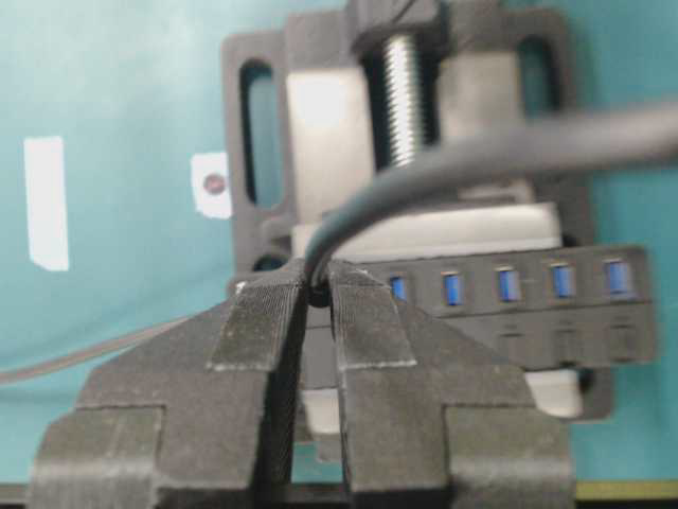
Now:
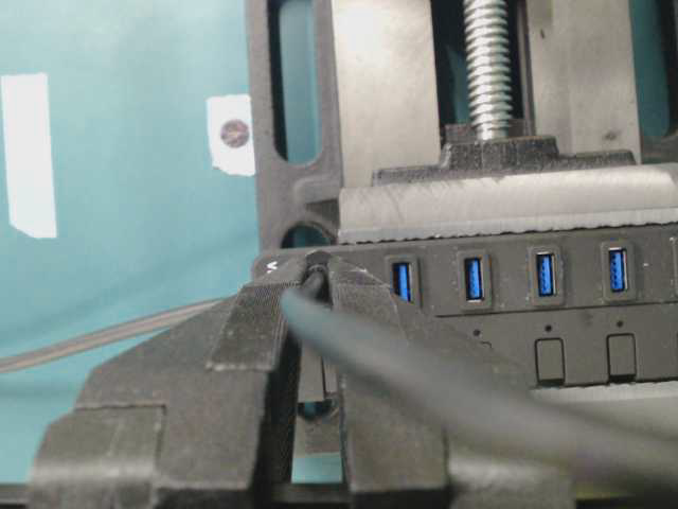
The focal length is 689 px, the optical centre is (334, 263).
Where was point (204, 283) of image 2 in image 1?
[189, 305]
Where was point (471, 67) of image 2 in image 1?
[395, 132]
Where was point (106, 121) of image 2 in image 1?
[110, 175]
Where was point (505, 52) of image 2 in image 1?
[423, 119]
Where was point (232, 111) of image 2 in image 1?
[212, 167]
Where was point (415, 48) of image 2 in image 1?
[354, 117]
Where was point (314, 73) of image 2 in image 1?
[277, 136]
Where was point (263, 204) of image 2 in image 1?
[237, 240]
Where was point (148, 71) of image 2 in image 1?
[144, 135]
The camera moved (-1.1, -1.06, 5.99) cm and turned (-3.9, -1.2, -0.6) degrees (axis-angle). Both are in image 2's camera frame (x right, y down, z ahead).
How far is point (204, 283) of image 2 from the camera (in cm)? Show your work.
Match in image 1: (189, 305)
Lens distortion: small
Corrected for the turn = (189, 305) rotated by (3.9, 1.2, 0.6) degrees = (204, 257)
Shift in y = 257 - 283 = -26 px
Pixels from centre = 257 - 263 = -6 px
Depth = (focal length * move down - pixels from centre * move ahead) / shift = (689 * (-1.06) - (-6) * 5.99) / (-26) = (-730.34 - (-35.94)) / (-26) = -694.4 / (-26) = 26.7 cm
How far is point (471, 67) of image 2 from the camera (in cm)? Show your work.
Match in image 1: (395, 132)
Lens distortion: small
Corrected for the turn = (395, 132) rotated by (3.9, 1.2, 0.6) degrees = (412, 83)
Shift in x = 412 - 471 = -59 px
Pixels from centre = 412 - 334 = 78 px
Depth = (focal length * move right - pixels from centre * move ahead) / shift = (689 * (-1.1) - 78 * 5.99) / (-59) = (-757.9 - 467.22) / (-59) = -1225.12 / (-59) = 20.8 cm
